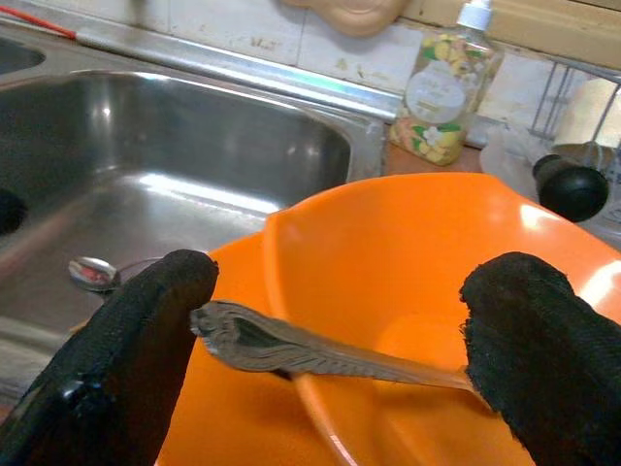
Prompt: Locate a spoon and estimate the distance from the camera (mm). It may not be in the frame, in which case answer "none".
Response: x=96, y=272, 409 mm

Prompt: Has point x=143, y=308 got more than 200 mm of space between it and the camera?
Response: nope

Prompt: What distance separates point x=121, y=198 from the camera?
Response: Maybe 508 mm.

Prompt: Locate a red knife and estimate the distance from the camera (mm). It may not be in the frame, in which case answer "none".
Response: none

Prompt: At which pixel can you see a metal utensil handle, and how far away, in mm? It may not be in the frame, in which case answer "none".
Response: x=290, y=346, 102 mm

